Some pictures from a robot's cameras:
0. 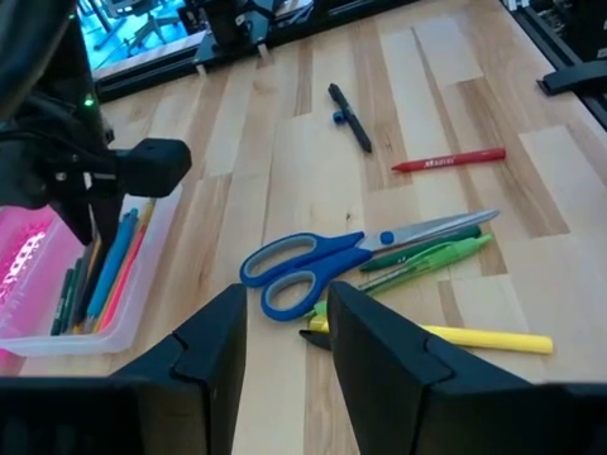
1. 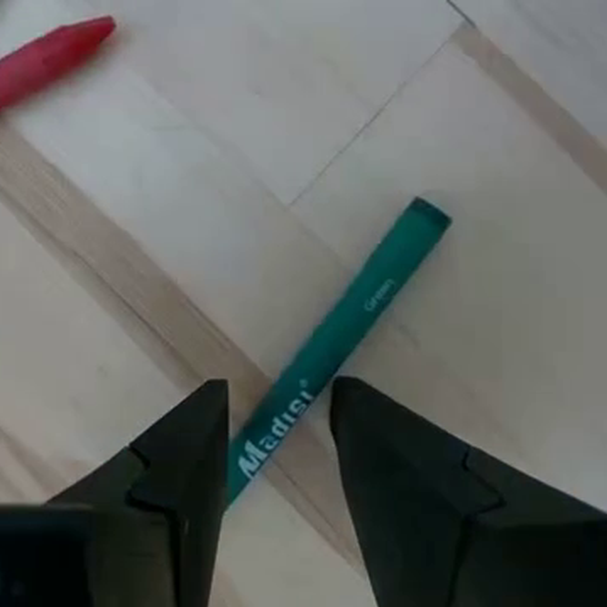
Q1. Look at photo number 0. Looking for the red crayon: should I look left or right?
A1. right

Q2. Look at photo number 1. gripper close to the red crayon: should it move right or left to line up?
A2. left

